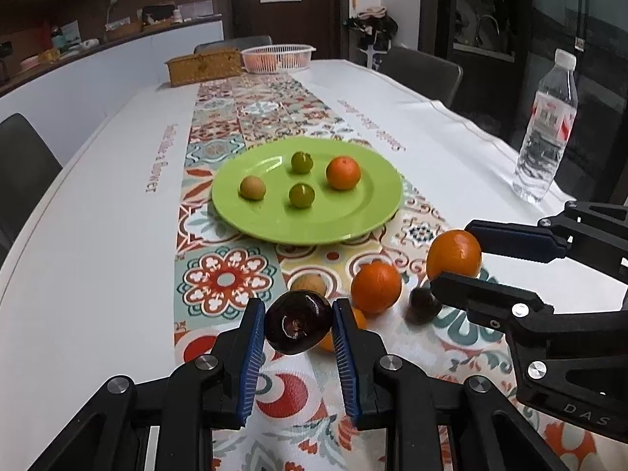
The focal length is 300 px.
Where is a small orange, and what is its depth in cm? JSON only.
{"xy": [343, 173], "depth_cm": 32.8}
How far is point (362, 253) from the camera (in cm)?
27.4
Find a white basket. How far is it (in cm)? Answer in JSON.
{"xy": [277, 58], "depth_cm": 88.1}
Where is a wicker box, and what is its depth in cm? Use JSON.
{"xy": [203, 67], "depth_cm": 86.3}
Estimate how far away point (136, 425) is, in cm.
5.9
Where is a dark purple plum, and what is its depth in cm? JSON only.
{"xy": [298, 322], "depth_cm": 11.2}
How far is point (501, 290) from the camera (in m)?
0.101
